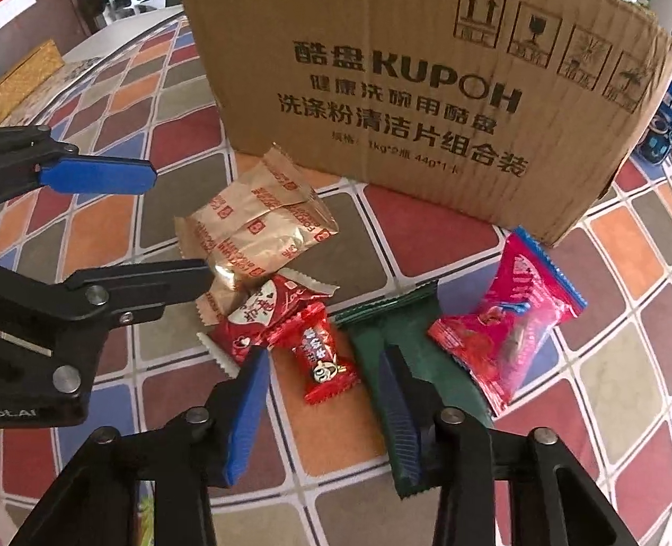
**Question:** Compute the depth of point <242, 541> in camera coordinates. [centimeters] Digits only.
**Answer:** 10.8

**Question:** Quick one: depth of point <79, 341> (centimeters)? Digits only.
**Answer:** 6.3

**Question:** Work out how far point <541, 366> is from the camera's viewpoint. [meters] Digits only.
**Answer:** 0.141

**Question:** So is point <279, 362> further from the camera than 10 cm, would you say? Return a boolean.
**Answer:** True

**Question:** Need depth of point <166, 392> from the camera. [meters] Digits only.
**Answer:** 0.143

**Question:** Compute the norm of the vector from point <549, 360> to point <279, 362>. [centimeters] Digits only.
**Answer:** 14.0

